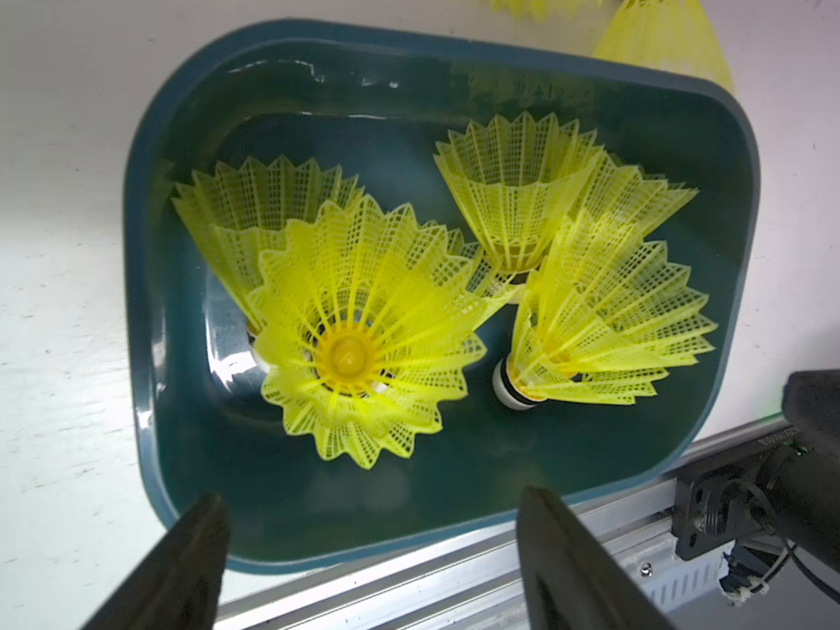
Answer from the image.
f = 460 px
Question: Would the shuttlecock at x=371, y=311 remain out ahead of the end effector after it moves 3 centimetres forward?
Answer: yes

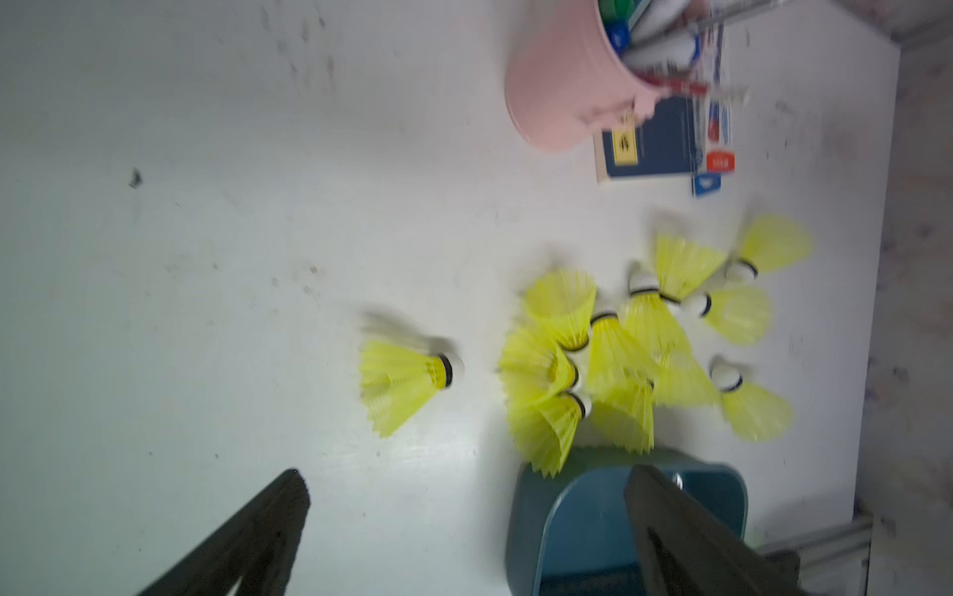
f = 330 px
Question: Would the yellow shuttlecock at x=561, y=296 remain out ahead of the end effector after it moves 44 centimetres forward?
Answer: no

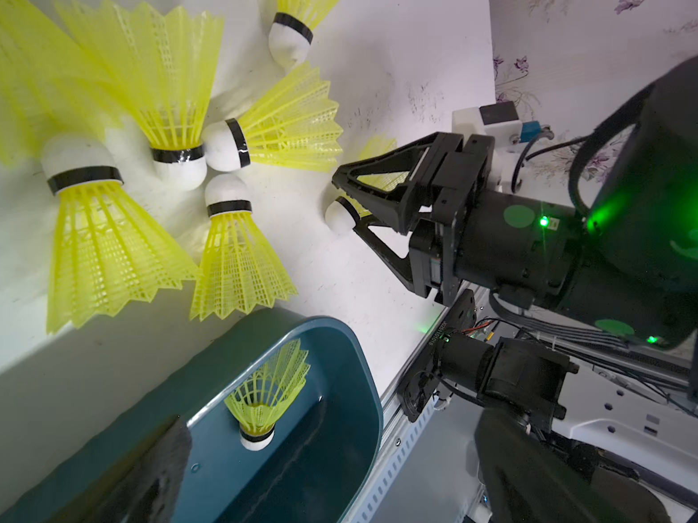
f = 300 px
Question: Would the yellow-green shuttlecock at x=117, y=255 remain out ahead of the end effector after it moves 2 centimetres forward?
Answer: yes

